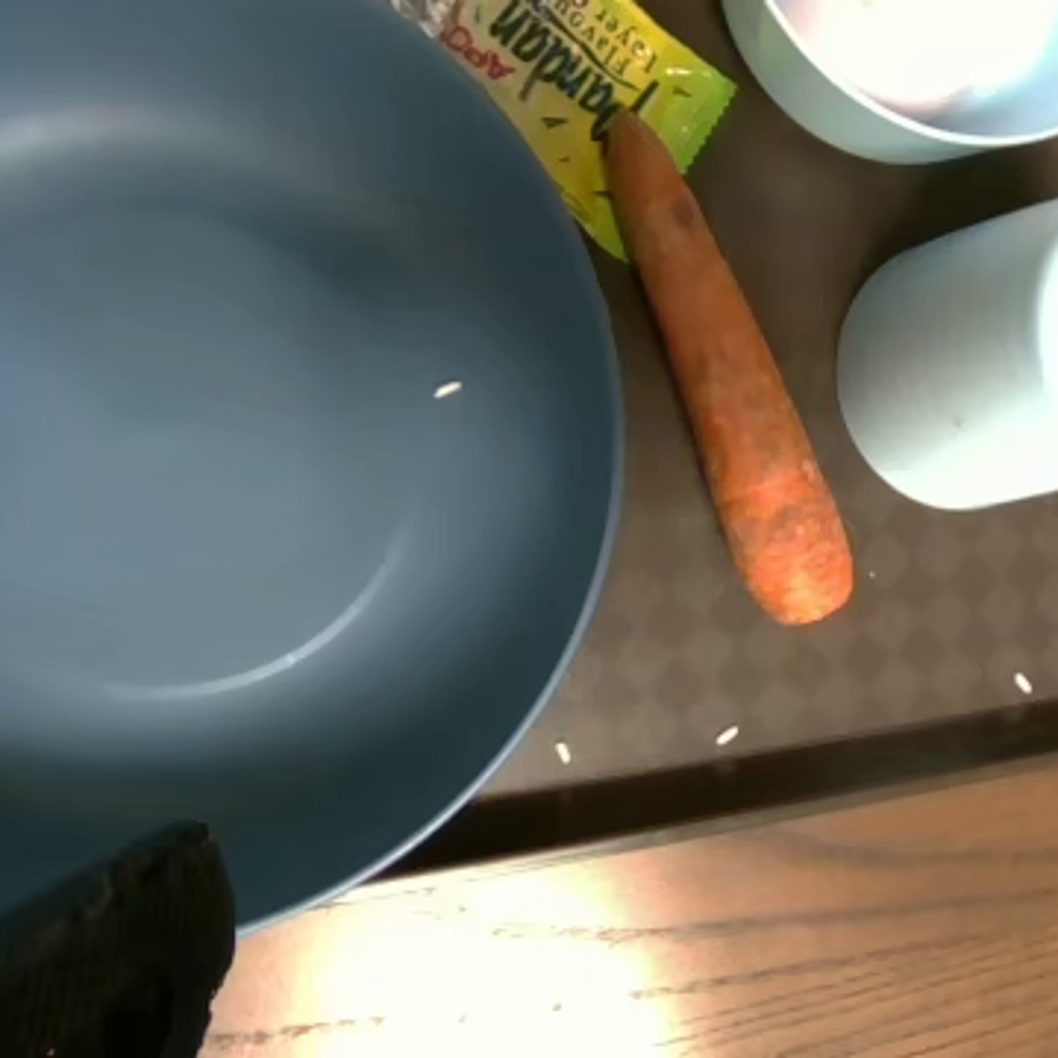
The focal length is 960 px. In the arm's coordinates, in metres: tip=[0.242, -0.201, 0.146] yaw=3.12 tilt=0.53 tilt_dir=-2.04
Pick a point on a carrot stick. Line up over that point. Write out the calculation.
Carrot stick: at (768, 486)
Where the gripper would land: (545, 703)
Error right in the picture ≈ 0.055 m
Error up in the picture ≈ 0.046 m
Picture right, in the arm's axes = (cos(yaw), sin(yaw)) = (cos(3.12), sin(3.12)) = (-1.000, 0.022)
Picture up, in the arm's axes = (-sin(yaw), cos(yaw)) = (-0.022, -1.000)
Move = error right × picture right + error up × picture up = 0.055 × (-1.000, 0.022) + 0.046 × (-0.022, -1.000) = (-0.056, -0.045) m
New position = tip + move = (0.242, -0.201) + (-0.056, -0.045) = (0.186, -0.246) m
Length of the move = √((-0.056)² + (-0.045)²) = 0.072 m
Lined up already (within 0.02 m)? 0.072 ≥ 0.02, so no
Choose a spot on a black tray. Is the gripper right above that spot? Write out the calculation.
Black tray: at (1030, 642)
Where the gripper would land: (545, 703)
Error right in the picture ≈ 0.146 m
Error up in the picture ≈ 0.005 m
Picture right, in the arm's axes = (cos(yaw), sin(yaw)) = (cos(3.12), sin(3.12)) = (-1.000, 0.022)
Picture up, in the arm's axes = (-sin(yaw), cos(yaw)) = (-0.022, -1.000)
Move = error right × picture right + error up × picture up = 0.146 × (-1.000, 0.022) + 0.005 × (-0.022, -1.000) = (-0.146, -0.002) m
New position = tip + move = (0.242, -0.201) + (-0.146, -0.002) = (0.096, -0.203) m
Length of the move = √((-0.146)² + (-0.002)²) = 0.146 m
Lined up (within 0.02 m)? 0.146 ≥ 0.02, so no
